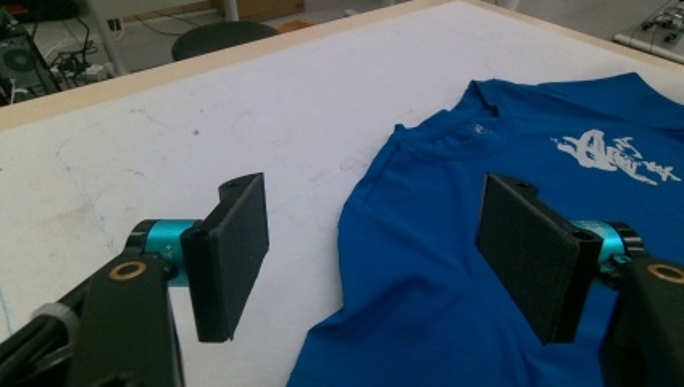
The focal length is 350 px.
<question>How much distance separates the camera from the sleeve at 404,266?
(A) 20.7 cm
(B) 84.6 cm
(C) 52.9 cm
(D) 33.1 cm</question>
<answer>(A) 20.7 cm</answer>
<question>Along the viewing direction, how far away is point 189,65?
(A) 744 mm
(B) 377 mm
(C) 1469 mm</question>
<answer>(B) 377 mm</answer>
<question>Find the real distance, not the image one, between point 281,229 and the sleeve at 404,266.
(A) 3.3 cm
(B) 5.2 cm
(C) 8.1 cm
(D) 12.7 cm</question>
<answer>(C) 8.1 cm</answer>
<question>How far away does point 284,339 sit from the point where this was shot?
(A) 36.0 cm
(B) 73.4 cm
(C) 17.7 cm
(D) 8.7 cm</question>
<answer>(C) 17.7 cm</answer>
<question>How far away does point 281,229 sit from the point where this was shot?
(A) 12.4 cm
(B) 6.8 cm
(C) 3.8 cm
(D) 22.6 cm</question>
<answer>(D) 22.6 cm</answer>
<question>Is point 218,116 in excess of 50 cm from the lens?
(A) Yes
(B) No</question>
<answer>(B) No</answer>
